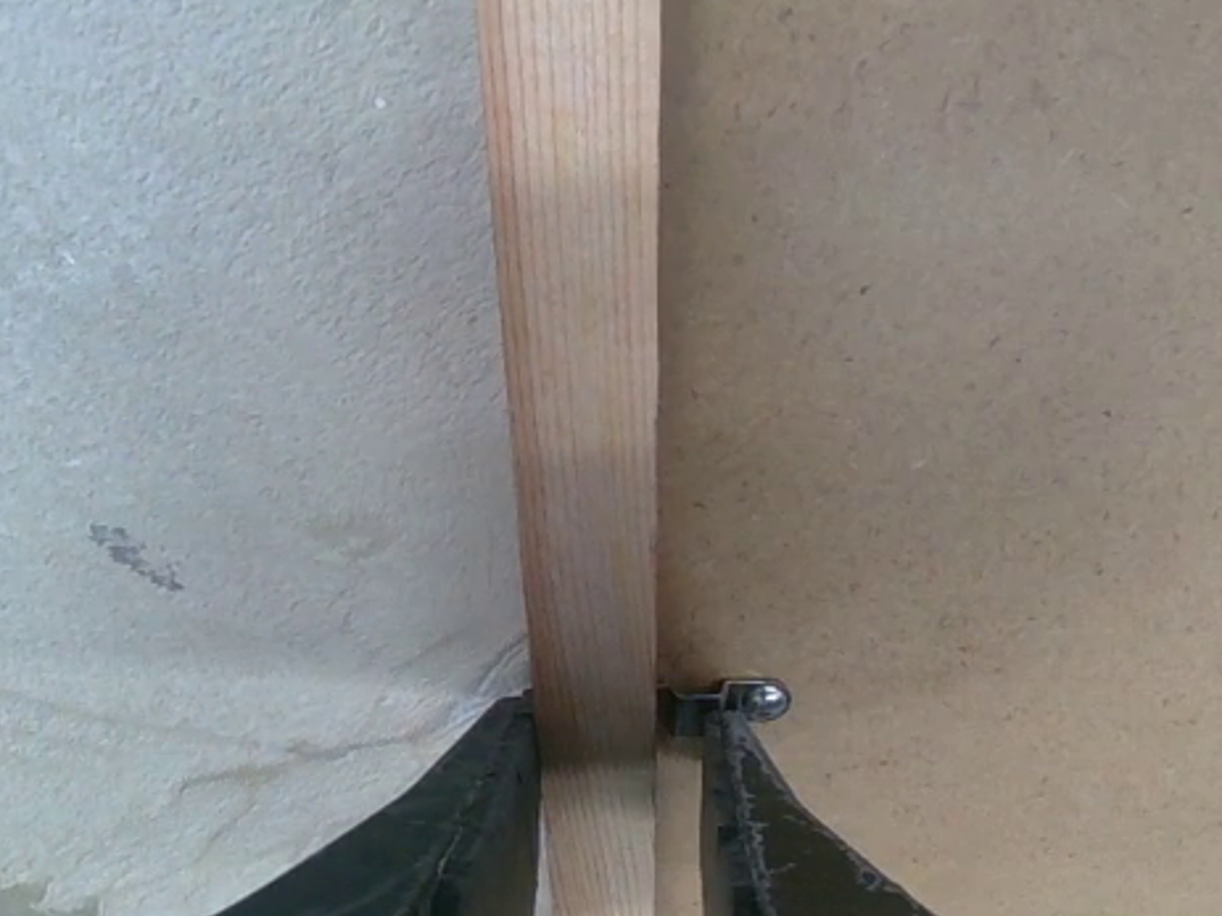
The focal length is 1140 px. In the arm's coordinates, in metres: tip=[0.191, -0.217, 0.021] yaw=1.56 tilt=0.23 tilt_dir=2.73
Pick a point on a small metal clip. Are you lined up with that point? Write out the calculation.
Small metal clip: at (679, 708)
Where the gripper would land: (624, 726)
Offset right in the picture ≈ 0.007 m
Offset up in the picture ≈ 0.001 m
Picture right, in the arm's axes = (cos(yaw), sin(yaw)) = (cos(1.56), sin(1.56)) = (0.011, 1.000)
Picture up, in the arm's axes = (-sin(yaw), cos(yaw)) = (-1.000, 0.011)
Move = offset right × picture right + offset up × picture up = 0.007 × (0.011, 1.000) + 0.001 × (-1.000, 0.011) = (-0.001, 0.007) m
Goal = tip + move = (0.191, -0.217) + (-0.001, 0.007) = (0.190, -0.210) m
Length of the move = √((-0.001)² + 0.007²) = 0.007 m
Lined up (within 0.02 m)? 0.007 < 0.02, so yes
